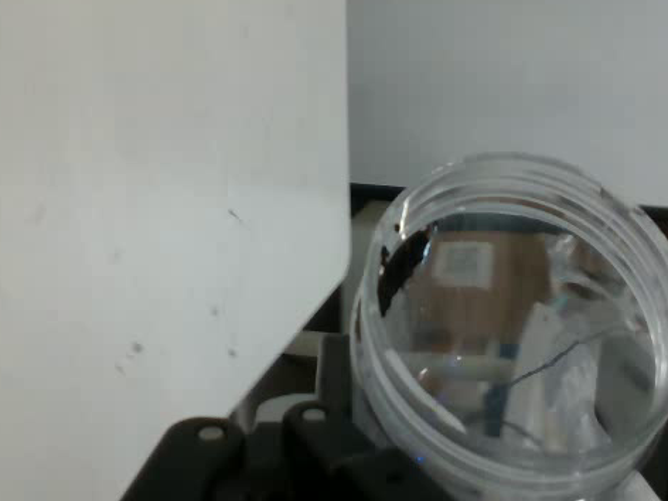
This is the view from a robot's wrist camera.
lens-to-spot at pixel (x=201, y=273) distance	22.6 in
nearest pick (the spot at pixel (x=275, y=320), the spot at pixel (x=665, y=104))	the spot at pixel (x=275, y=320)
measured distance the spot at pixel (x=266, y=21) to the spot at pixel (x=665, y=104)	24.9 in
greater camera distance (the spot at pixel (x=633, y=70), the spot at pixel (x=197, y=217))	the spot at pixel (x=633, y=70)
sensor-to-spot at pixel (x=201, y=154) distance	22.0 in
